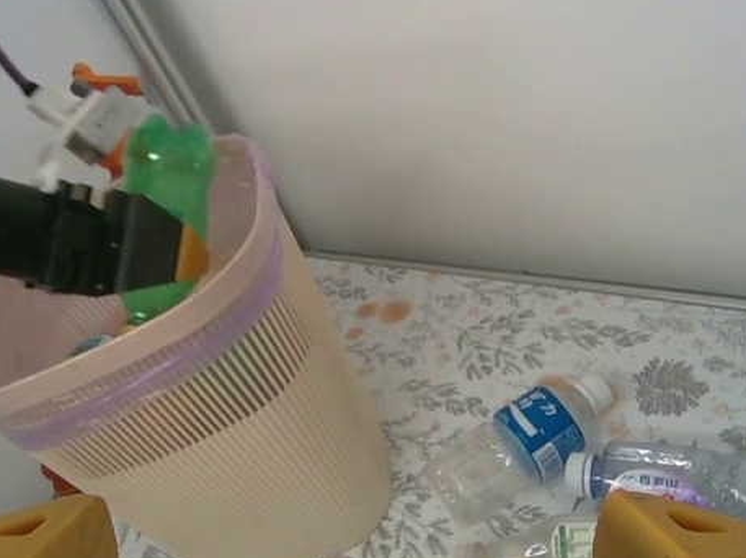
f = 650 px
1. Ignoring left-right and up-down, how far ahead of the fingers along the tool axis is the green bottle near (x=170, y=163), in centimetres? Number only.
32.9
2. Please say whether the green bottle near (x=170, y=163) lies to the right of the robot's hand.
No.
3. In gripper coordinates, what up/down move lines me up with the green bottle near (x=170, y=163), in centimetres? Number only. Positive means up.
-3.4
